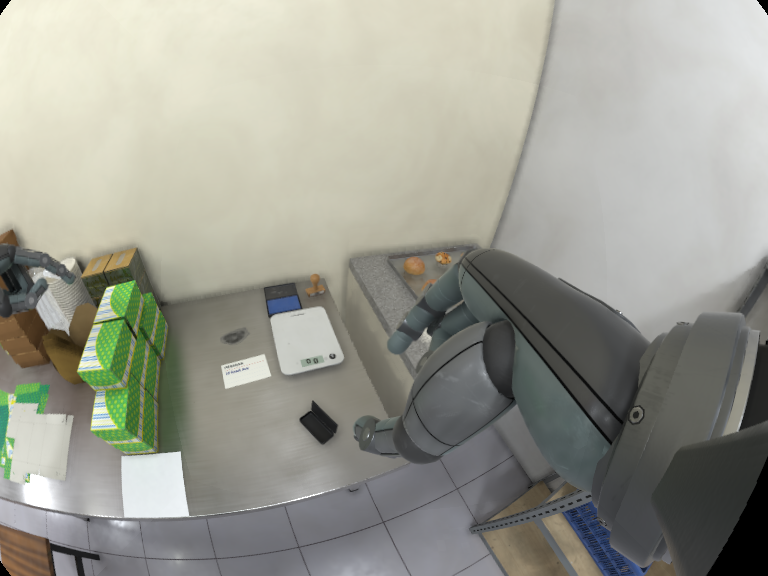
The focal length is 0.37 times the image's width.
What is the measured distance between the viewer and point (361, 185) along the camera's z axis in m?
0.84

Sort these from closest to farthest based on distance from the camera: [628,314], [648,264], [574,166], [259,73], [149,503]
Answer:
[149,503] → [259,73] → [648,264] → [628,314] → [574,166]

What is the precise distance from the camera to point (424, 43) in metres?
0.60

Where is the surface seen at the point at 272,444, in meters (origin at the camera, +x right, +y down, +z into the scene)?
(-0.244, 0.343, 0.524)

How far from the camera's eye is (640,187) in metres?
0.59

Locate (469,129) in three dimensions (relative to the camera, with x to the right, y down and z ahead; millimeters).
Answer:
(296, -549, 849)

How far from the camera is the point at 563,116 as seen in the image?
2.523ft

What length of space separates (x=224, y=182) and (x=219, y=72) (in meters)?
0.30

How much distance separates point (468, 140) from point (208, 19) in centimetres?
88.6

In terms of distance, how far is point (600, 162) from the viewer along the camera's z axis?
27.52 inches

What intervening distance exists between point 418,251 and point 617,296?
770 mm

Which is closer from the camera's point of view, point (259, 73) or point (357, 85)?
point (259, 73)

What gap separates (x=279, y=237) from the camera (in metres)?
0.83

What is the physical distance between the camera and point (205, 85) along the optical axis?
465mm

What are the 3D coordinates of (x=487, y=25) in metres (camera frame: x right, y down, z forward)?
(0.336, -0.852, 0.597)

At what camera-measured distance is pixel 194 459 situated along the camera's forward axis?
0.45 meters

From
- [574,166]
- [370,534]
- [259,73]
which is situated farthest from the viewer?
[370,534]

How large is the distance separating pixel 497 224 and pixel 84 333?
1673 millimetres

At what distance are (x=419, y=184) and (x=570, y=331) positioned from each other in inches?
36.89

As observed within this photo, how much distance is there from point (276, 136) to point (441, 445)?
77.2 cm

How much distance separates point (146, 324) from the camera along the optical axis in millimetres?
547

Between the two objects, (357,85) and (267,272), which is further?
(267,272)

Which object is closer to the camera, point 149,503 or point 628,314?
point 149,503
